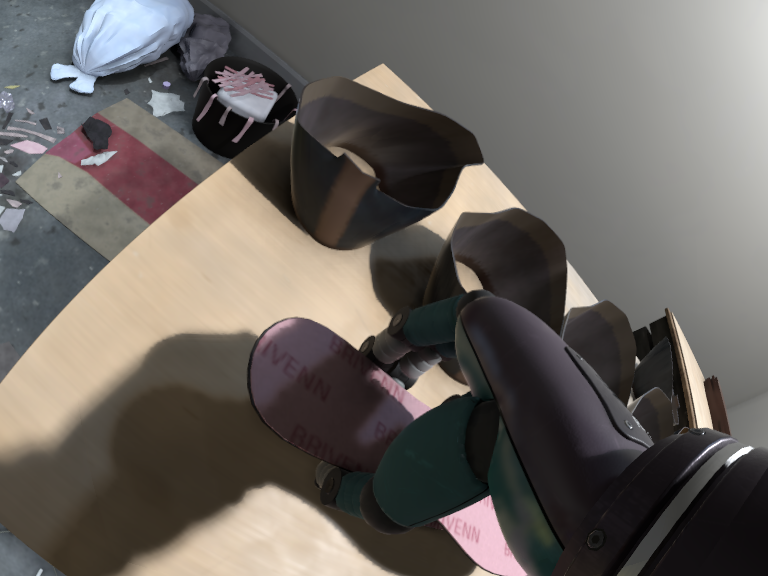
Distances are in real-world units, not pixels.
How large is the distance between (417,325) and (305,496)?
4.57 inches

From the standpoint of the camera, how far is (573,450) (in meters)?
0.070

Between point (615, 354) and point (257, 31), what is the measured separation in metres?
1.424

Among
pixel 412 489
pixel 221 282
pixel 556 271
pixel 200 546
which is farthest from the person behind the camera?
pixel 556 271

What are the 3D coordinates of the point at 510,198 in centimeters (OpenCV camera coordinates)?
(19.5, -13.8, 58.5)

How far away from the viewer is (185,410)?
17.5 cm

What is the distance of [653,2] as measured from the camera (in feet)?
2.375

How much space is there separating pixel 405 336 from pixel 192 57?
1245 mm

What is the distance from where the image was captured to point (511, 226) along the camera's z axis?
35.9 cm

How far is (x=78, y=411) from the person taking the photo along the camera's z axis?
139 mm

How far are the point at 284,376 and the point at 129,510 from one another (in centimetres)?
10.1

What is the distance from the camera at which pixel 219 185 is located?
0.249 meters

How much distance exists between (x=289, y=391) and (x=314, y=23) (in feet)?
4.331

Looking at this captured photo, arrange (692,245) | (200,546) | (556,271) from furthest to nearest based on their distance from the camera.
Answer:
(692,245)
(556,271)
(200,546)

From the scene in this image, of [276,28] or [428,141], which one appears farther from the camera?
[276,28]

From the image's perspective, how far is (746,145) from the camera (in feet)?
2.751

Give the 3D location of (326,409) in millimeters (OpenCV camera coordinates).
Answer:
(-24, 50, 158)

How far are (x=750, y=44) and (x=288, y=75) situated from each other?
151.7 centimetres

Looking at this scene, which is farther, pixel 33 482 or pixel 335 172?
pixel 335 172

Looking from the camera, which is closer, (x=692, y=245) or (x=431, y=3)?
(x=431, y=3)

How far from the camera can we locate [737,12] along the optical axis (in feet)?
2.014

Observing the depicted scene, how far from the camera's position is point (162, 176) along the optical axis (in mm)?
834

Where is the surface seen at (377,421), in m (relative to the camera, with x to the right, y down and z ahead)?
(-0.003, 0.061, 0.175)
